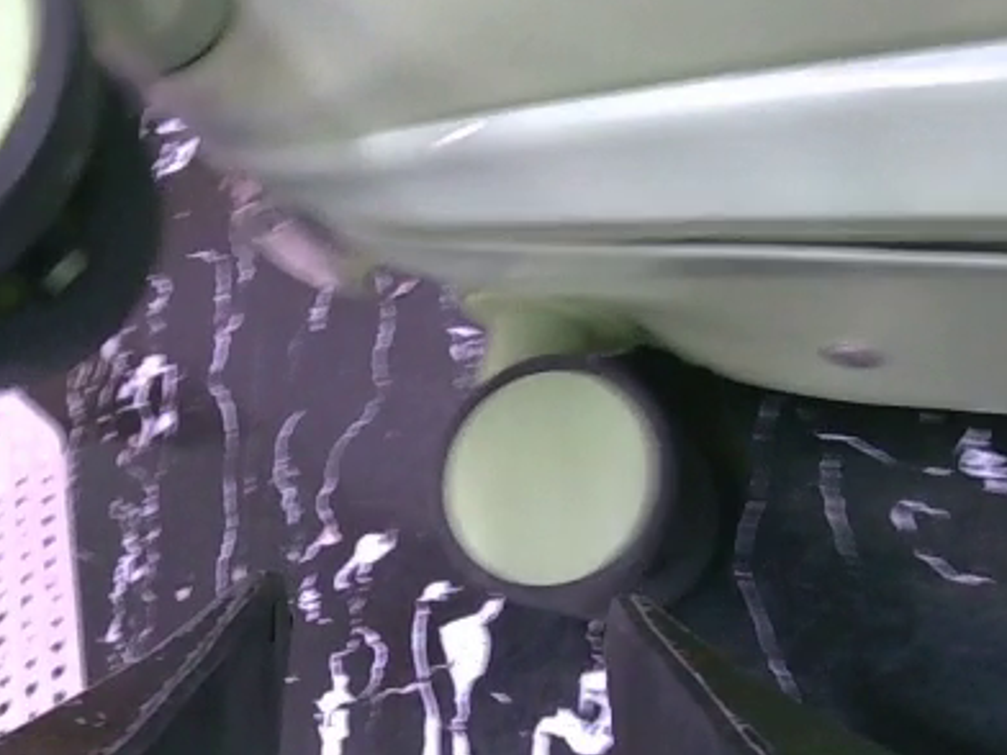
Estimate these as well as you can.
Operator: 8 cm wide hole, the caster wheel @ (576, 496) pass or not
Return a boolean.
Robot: True
